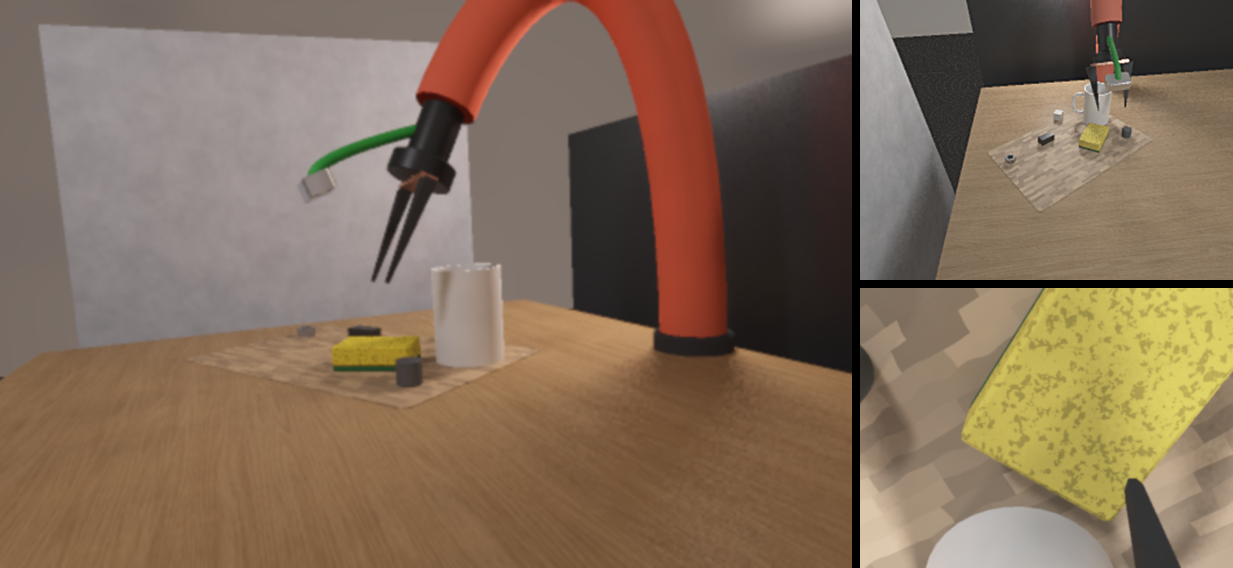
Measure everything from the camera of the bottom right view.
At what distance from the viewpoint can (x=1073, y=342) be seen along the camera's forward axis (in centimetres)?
17.6

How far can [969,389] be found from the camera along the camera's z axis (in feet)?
0.70

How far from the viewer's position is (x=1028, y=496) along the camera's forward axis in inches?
9.11

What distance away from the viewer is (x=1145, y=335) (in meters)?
0.18

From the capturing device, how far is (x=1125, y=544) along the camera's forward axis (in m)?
0.24

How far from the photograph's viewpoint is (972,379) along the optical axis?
21.1 cm
